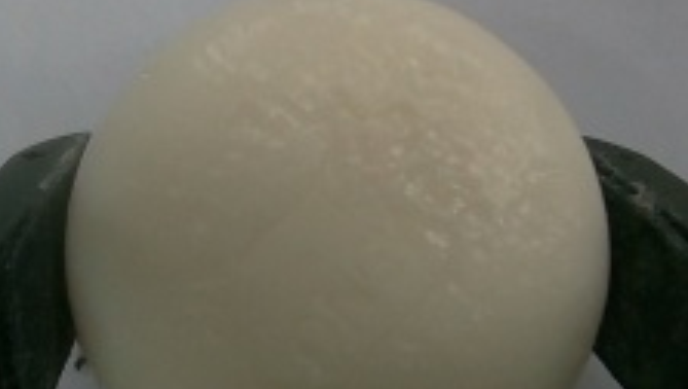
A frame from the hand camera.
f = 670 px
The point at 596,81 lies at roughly 4.5 inches from the camera.
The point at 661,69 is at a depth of 4.5 inches.
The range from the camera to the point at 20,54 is 4.3 inches.
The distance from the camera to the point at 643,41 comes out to 4.5 inches.
